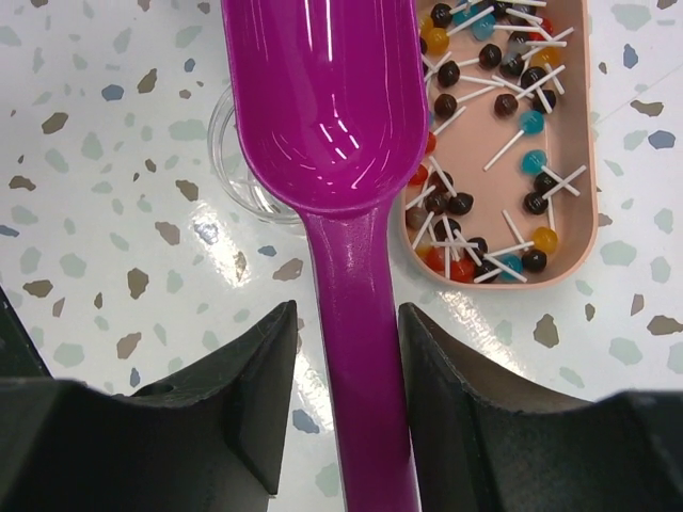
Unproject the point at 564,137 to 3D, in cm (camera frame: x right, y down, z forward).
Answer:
(12.5, -7.3, 24.2)

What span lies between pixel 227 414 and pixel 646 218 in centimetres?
27.8

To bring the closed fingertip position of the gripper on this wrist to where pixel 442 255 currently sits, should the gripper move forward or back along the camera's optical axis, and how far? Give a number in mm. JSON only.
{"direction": "forward", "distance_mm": 94}

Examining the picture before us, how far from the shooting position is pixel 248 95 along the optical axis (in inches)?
5.18

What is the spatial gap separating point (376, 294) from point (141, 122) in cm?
24.0

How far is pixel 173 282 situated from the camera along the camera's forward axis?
0.890ft

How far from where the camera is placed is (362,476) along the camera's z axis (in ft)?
0.411

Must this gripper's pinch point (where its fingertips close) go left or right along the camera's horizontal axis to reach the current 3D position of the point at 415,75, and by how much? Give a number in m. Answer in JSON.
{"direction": "right", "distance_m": 0.021}

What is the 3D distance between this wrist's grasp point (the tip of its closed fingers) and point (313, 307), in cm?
11.7

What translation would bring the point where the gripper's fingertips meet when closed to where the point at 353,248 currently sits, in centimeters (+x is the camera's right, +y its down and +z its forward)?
(0.3, -2.2, -2.3)

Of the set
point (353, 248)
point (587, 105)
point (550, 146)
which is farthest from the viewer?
point (550, 146)

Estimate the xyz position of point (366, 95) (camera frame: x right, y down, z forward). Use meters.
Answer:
(0.005, -0.055, 0.137)

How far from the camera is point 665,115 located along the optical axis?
0.846 feet

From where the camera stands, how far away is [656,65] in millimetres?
261

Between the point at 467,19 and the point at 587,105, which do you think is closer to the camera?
the point at 587,105

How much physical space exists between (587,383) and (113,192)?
0.324 metres

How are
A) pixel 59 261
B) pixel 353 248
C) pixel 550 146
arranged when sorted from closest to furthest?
pixel 353 248
pixel 550 146
pixel 59 261

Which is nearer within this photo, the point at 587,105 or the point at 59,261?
the point at 587,105

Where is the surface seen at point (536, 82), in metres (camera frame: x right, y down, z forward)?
(0.110, -0.106, 0.246)

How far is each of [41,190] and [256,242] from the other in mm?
156

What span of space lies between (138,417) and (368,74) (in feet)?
0.409

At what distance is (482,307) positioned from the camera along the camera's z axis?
25.6cm

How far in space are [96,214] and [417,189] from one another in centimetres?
21.3

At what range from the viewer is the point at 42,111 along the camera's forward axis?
0.948 ft

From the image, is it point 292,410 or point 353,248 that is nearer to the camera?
point 353,248

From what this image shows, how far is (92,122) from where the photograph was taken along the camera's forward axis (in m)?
0.286

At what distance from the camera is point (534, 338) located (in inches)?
9.93
